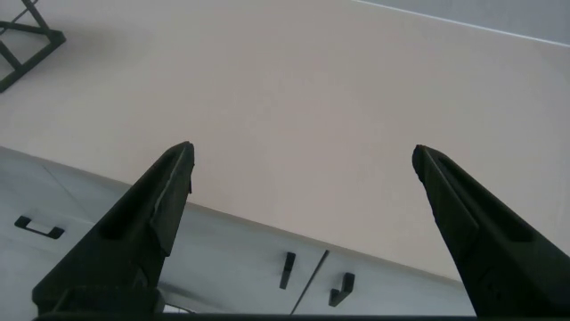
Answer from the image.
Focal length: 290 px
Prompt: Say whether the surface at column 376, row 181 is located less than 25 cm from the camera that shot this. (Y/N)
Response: N

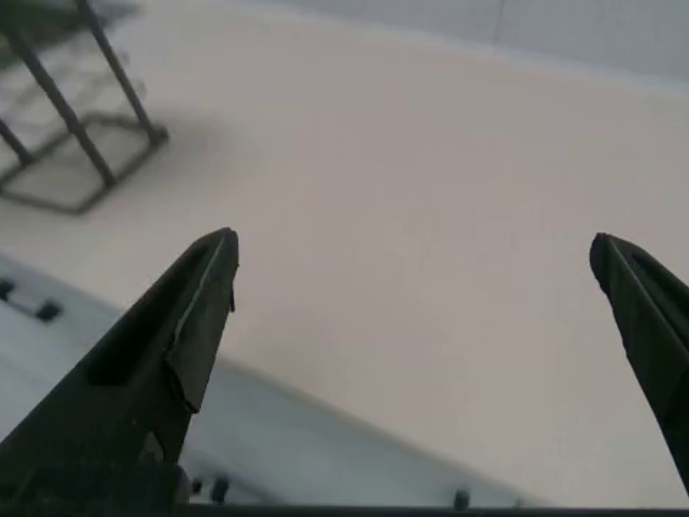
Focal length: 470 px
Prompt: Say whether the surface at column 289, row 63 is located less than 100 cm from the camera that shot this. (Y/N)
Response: Y

